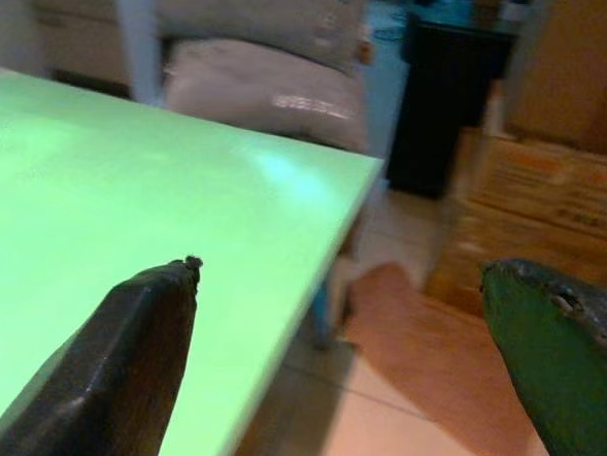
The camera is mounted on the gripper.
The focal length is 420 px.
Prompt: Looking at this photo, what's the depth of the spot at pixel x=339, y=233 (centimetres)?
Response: 37.3 cm

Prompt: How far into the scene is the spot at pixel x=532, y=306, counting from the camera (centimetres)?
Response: 8.0 cm

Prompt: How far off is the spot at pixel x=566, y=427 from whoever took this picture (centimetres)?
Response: 7.1 cm

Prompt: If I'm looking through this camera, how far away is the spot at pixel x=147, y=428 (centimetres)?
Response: 7.1 cm

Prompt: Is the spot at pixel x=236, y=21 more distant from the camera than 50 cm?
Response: yes

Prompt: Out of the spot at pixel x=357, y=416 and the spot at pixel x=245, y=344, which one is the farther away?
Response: the spot at pixel x=357, y=416

